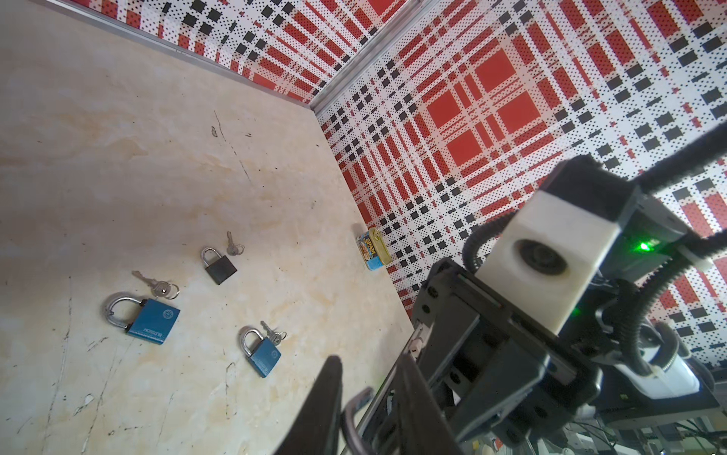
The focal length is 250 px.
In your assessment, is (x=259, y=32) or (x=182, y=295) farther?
(x=259, y=32)

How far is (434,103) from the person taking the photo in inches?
27.86

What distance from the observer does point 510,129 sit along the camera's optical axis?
634 mm

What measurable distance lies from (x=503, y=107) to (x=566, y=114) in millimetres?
132

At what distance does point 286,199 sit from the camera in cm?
54.6

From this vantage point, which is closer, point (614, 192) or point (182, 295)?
point (614, 192)

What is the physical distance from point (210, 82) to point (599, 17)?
812 millimetres

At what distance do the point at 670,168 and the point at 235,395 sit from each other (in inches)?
16.87

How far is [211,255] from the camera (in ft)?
1.219

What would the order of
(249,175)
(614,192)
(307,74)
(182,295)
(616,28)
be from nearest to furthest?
1. (614,192)
2. (182,295)
3. (249,175)
4. (616,28)
5. (307,74)

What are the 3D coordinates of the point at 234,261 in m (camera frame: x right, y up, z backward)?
(-0.208, -0.052, -0.396)

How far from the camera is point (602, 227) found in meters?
0.091

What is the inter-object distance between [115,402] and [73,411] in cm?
2.7

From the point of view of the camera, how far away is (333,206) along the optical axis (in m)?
0.676

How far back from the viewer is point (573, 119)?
57.6 centimetres

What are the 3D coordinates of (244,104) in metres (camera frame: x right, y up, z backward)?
(-0.275, 0.249, -0.564)

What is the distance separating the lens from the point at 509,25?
0.607m

